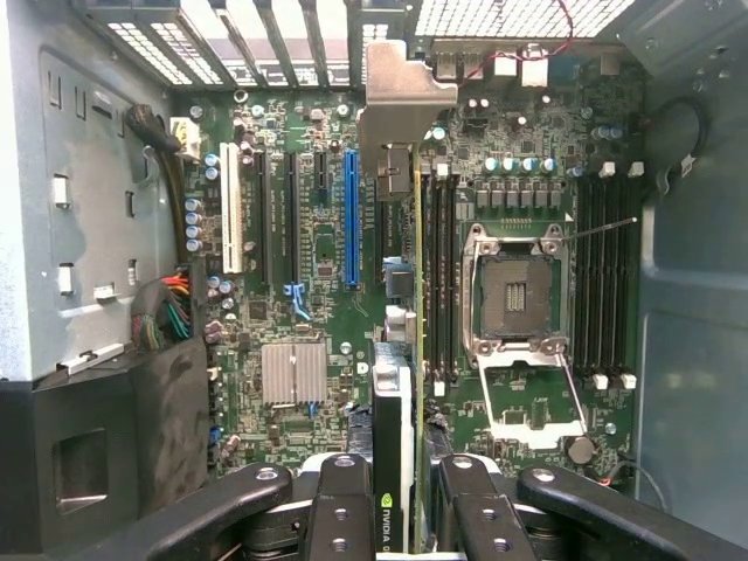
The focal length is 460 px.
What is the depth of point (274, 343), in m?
0.324
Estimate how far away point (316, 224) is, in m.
0.319
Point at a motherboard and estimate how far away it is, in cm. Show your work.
Pixel: (307, 256)
Endpoints: (208, 271), (637, 266)
Span in the image = √((637 - 208)² + (271 - 266)²) = 429 px
Actual span ≈ 30.2 cm
Depth = focal length × actual span / span in the image = 460 × 30.2 / 429 = 32.4 cm
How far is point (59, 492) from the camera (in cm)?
18.9
